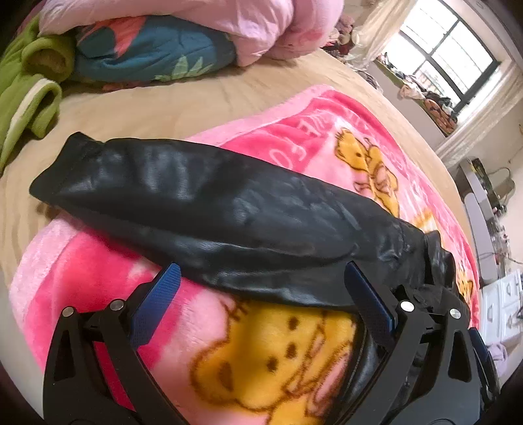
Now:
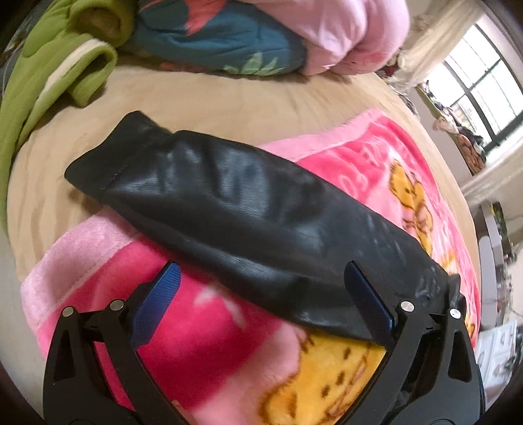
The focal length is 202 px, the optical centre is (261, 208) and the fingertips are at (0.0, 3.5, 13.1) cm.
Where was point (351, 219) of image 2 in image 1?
[279, 188]
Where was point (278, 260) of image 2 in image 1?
[200, 233]
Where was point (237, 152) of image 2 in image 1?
[152, 147]
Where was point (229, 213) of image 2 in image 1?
[150, 197]
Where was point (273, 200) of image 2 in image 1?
[189, 181]
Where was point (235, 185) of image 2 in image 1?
[152, 174]
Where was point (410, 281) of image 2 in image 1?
[368, 243]
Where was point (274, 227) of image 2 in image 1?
[192, 204]
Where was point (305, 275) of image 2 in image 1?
[231, 244]
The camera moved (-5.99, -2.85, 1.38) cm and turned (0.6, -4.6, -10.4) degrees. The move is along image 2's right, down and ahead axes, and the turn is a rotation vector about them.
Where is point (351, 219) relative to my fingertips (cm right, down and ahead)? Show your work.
Same point in image 1: (279, 188)
Lens distortion: too large to triangulate
Estimated depth ≈ 20.4 cm
Right of the camera ≈ 9.9 cm
Down from the camera ≈ 1.2 cm
From the fingertips = (right, down, depth) - fingertips = (9.9, 1.2, 20.4) - (0.0, 3.5, 13.1) = (9.9, -2.3, 7.3) cm
Between the fingers? no
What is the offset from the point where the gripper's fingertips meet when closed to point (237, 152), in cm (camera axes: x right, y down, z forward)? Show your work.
Same point in image 1: (152, 147)
Lens distortion: too large to triangulate
Estimated depth ≈ 16.6 cm
Right of the camera = (x - centre x) × depth / focal length = (237 - 261) × 16.6 / 202 = -2.0 cm
Down from the camera = (y - centre y) × depth / focal length = (152 - 208) × 16.6 / 202 = -4.6 cm
From the fingertips = (right, down, depth) - fingertips = (-2.0, -4.6, 16.6) - (0.0, 3.5, 13.1) = (-2.0, -8.1, 3.5) cm
Between the fingers? no
